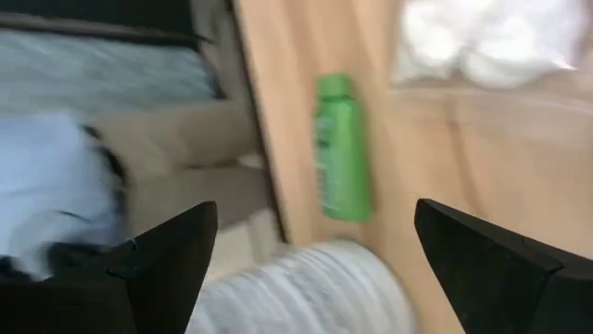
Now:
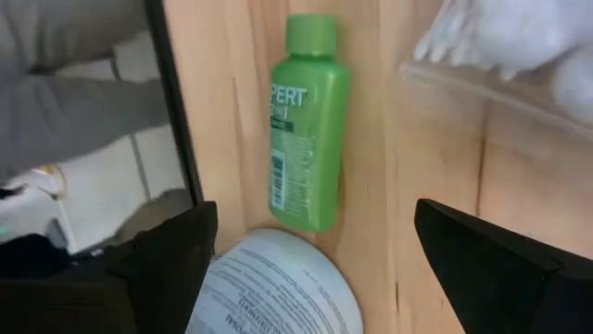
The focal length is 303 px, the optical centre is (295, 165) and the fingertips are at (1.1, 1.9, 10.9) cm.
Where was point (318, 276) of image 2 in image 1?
[363, 263]
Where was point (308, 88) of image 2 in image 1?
[333, 117]
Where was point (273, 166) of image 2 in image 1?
[321, 176]
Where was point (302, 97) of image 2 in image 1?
[332, 124]
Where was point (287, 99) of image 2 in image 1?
[324, 127]
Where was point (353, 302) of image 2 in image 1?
[393, 286]
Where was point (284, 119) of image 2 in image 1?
[323, 141]
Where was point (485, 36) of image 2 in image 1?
[419, 56]
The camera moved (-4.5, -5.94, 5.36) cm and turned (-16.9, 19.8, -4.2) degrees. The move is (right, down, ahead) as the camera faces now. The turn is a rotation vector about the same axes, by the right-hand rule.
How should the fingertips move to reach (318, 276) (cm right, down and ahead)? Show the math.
Match in image 1: (363, 263)
Lens distortion: small
Corrected for the turn = (363, 263) rotated by (16.9, -19.8, 4.2) degrees = (252, 170)
Shift in y = 170 - 276 = -106 px
Pixels from centre = 170 - 165 = 5 px
Depth = (focal length × move down - pixels from centre × move ahead) / shift = (303 × (-5.94) - 5 × 5.36) / (-106) = (-1799.82 - 26.8) / (-106) = -1826.62 / (-106) = 17.2 cm
Right of the camera = (x - centre x) × depth / focal length = (318 - 295) × 17.2 / 303 = 1.3 cm
Down from the camera = (y - centre y) × depth / focal length = (276 - 165) × 17.2 / 303 = 6.3 cm
From the fingertips = (right, down, depth) - fingertips = (1.3, 6.3, 17.2) - (1.1, 1.9, 10.9) = (0.2, 4.4, 6.3) cm
Is that point where the fingertips would close? no
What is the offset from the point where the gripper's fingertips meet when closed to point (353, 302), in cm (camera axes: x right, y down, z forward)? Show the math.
Match in image 1: (393, 286)
Lens distortion: small
Corrected for the turn = (393, 286) rotated by (16.9, -19.8, 4.2) degrees = (277, 190)
Shift in y = 190 - 302 = -112 px
Pixels from centre = 190 - 165 = 25 px
Depth = (focal length × move down - pixels from centre × move ahead) / shift = (303 × (-5.94) - 25 × 5.36) / (-112) = (-1799.82 - 134) / (-112) = -1933.82 / (-112) = 17.3 cm
Right of the camera = (x - centre x) × depth / focal length = (353 - 295) × 17.3 / 303 = 3.3 cm
Down from the camera = (y - centre y) × depth / focal length = (302 - 165) × 17.3 / 303 = 7.8 cm
From the fingertips = (right, down, depth) - fingertips = (3.3, 7.8, 17.3) - (1.1, 1.9, 10.9) = (2.2, 5.9, 6.4) cm
Is that point where the fingertips would close? no
